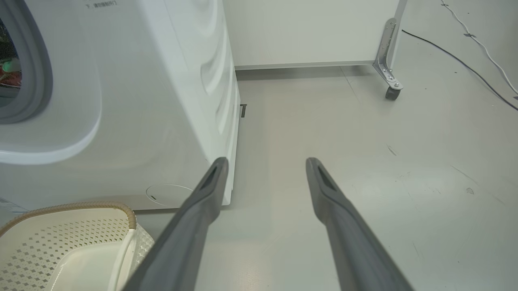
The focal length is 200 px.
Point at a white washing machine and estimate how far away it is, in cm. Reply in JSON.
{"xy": [119, 113], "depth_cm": 23.9}
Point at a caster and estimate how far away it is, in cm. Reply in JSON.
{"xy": [393, 93], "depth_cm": 68.7}
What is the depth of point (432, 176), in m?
0.491
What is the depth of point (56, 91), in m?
0.234
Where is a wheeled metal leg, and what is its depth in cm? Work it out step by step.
Position in the image: (380, 65)
Edges: (383, 31), (390, 99)
Span in the image = sqrt((390 - 383)^2 + (99 - 31)^2) = 68 px
Physical span: about 24.1 cm
Distance from the camera = focal length * physical span / span in the image = 200 * 24.1 / 68 = 70.9 cm
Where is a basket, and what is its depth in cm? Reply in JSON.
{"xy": [76, 245], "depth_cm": 40.1}
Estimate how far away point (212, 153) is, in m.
0.319
